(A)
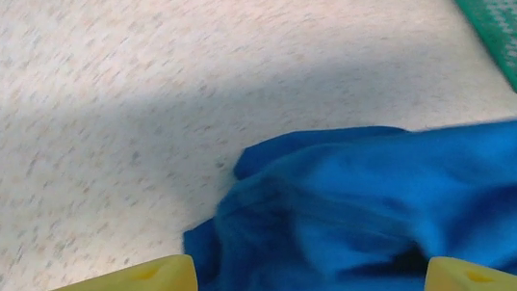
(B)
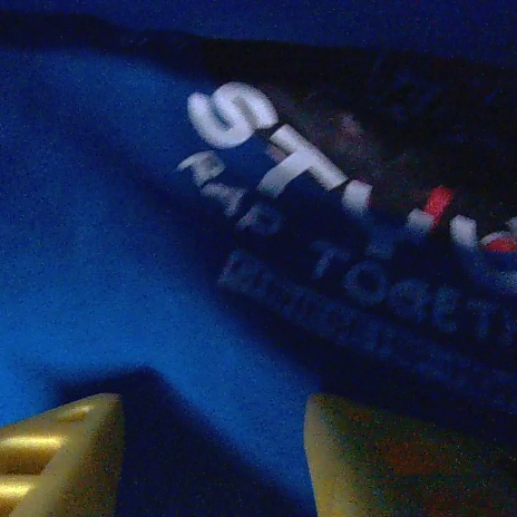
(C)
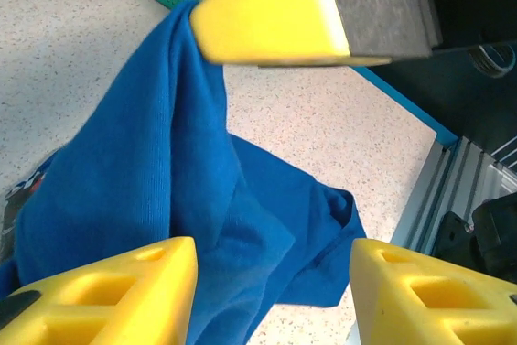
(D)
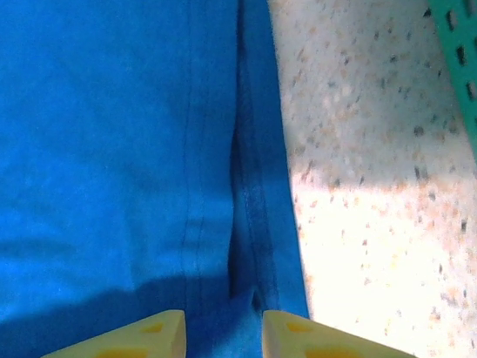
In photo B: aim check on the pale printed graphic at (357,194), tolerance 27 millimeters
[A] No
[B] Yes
[A] No
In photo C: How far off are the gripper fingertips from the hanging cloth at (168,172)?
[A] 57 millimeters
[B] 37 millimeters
[B] 37 millimeters
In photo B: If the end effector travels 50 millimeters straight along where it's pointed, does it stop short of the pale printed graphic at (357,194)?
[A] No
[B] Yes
[B] Yes
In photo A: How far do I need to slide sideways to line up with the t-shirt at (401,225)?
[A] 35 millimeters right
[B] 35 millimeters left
[A] 35 millimeters right
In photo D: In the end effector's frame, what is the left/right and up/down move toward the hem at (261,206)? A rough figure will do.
14 millimeters right, 13 millimeters up.
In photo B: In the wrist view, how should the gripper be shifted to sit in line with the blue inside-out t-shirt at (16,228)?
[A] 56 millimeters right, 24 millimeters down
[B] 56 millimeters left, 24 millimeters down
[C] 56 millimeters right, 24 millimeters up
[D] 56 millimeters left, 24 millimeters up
[D] 56 millimeters left, 24 millimeters up
